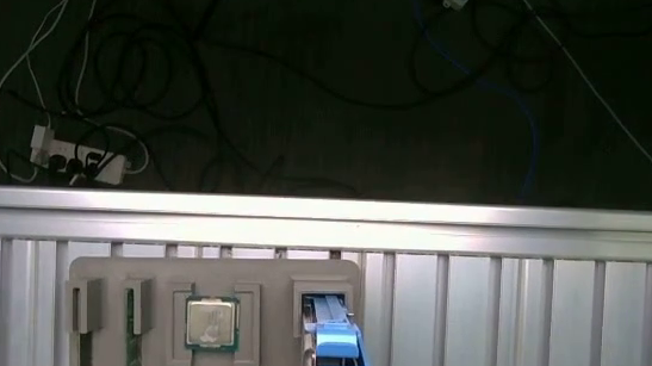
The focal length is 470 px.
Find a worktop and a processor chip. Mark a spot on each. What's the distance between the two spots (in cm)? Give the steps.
Worktop: pixel (531, 339), depth ≈ 34.6 cm
Processor chip: pixel (209, 324), depth ≈ 32.1 cm
Difference across the image ≈ 23.2 cm
Depth difference = 34.6 - 32.1 = 2.5 cm
Total distance = √(difference across the image² + depth difference²) = √(23.2² + 2.5²) = 23.3 cm
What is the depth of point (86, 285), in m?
0.31
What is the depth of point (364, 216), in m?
0.34
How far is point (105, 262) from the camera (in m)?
0.33
